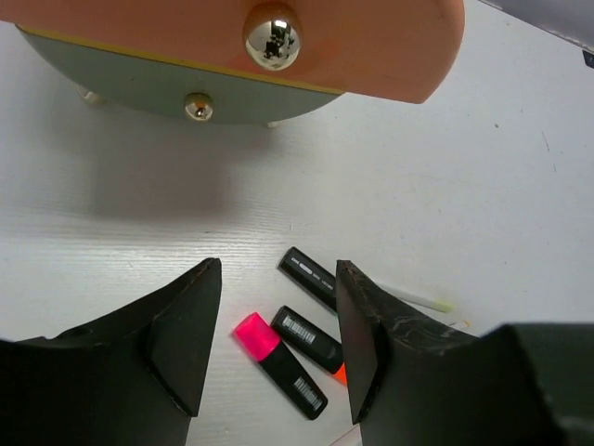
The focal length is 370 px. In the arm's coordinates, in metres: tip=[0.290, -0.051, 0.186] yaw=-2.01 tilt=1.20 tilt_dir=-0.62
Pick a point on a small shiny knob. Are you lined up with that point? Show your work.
Small shiny knob: pixel (199, 104)
Going straight down, the gripper lands at: (196, 299)
Error right in the picture ~ -0.021 m
Error up in the picture ~ 0.137 m
Picture right, in the arm's axes = (cos(yaw), sin(yaw)) = (cos(-2.01), sin(-2.01)) = (-0.425, -0.905)
Picture up, in the arm's axes = (-sin(yaw), cos(yaw)) = (0.905, -0.425)
Move = error right * picture right + error up * picture up = -0.021 * (-0.425, -0.905) + 0.137 * (0.905, -0.425) = (0.133, -0.039) m
New position = tip + move = (0.290, -0.051) + (0.133, -0.039) = (0.423, -0.090) m
Distance to move = sqrt(0.133**2 + (-0.039)**2) = 0.139 m
Lined up (within 0.02 m)? 0.139 >= 0.02, so no
